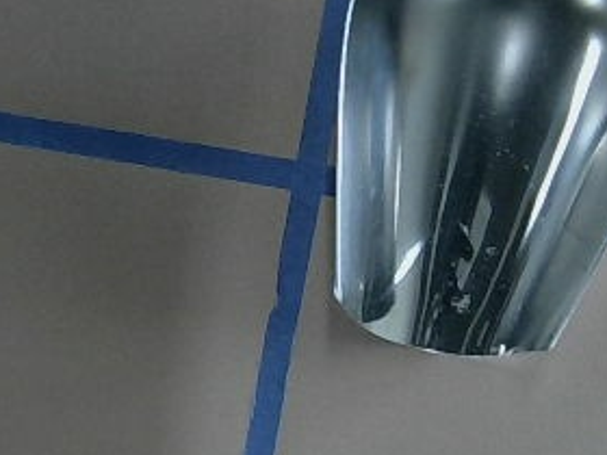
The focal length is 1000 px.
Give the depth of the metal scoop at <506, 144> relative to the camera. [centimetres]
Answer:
30.8 cm
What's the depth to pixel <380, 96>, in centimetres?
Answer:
31.6 cm
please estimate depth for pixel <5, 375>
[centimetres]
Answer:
33.7 cm
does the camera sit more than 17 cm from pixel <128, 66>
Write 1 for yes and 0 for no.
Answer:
1
